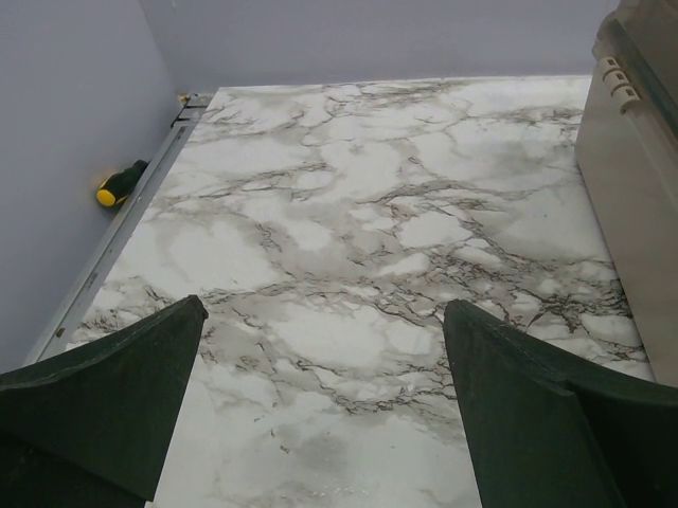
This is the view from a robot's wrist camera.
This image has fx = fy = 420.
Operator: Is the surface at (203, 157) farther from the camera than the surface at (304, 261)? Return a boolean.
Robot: true
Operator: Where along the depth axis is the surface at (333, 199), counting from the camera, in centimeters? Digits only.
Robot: 37.8
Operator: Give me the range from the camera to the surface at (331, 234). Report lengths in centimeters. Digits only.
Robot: 34.9
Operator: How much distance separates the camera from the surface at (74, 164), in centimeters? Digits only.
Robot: 38.6
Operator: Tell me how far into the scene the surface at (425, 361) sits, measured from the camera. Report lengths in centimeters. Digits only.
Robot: 26.9
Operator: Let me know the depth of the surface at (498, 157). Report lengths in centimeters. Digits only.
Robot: 39.6
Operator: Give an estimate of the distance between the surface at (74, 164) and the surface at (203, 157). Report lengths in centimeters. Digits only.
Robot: 11.9
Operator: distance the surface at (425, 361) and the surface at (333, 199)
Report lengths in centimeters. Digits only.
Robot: 17.4
